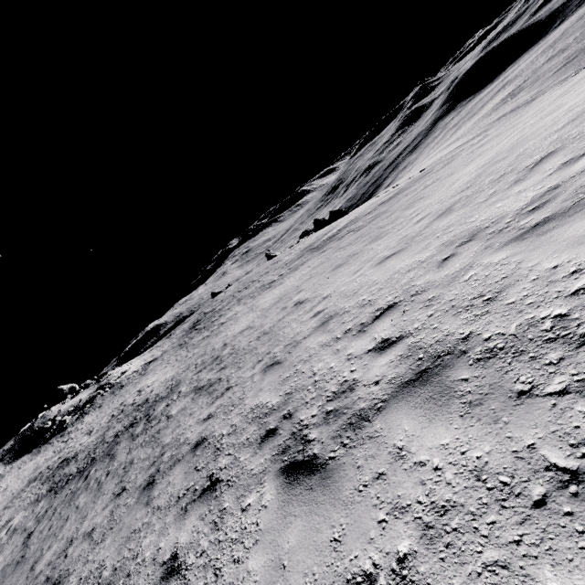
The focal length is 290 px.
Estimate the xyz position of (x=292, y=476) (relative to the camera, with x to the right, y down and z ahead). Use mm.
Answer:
(5, 2120, 3367)

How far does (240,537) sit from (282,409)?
6.21 feet

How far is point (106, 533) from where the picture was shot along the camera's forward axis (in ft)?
22.0

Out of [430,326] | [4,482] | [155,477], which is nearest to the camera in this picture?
[430,326]

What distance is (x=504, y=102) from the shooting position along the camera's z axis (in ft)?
207

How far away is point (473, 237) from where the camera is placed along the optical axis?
4.93 meters

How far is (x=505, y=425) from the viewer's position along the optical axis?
6.45ft

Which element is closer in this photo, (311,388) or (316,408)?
(316,408)

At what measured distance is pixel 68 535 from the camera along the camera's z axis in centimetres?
898

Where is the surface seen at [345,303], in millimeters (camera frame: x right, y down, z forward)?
(1278, 278, 7113)

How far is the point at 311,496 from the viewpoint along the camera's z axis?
288 centimetres

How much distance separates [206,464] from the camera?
18.2ft

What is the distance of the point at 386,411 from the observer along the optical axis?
301cm

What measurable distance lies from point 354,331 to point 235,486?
3.08 metres

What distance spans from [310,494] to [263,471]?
4.11 ft

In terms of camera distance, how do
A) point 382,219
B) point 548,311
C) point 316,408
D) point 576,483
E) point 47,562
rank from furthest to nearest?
point 382,219 > point 47,562 > point 316,408 > point 548,311 > point 576,483

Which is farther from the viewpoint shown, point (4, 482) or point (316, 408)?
point (4, 482)

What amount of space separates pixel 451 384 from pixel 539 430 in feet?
2.75

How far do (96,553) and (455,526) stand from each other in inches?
314

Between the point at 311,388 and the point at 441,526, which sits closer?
the point at 441,526

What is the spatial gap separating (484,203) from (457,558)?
6.09 metres

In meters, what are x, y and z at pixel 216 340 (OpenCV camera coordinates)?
(-5.18, 3.26, 19.84)

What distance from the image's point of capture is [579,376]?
6.06 ft
